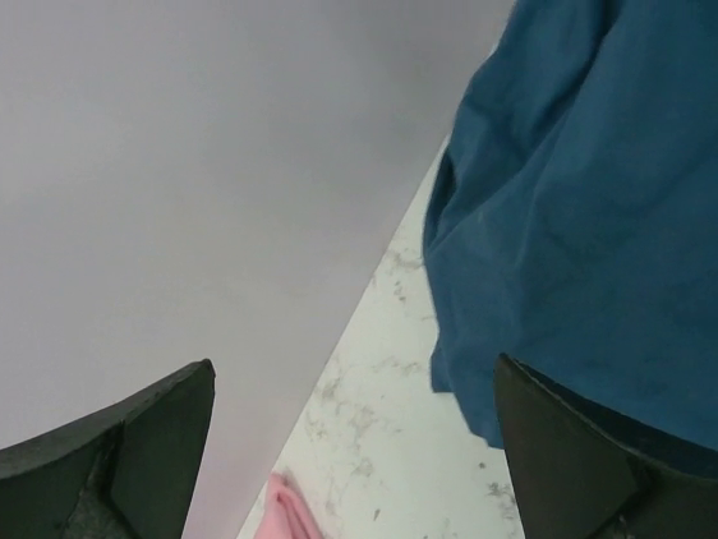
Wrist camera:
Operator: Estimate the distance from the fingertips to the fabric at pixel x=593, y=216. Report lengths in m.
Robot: 0.183 m
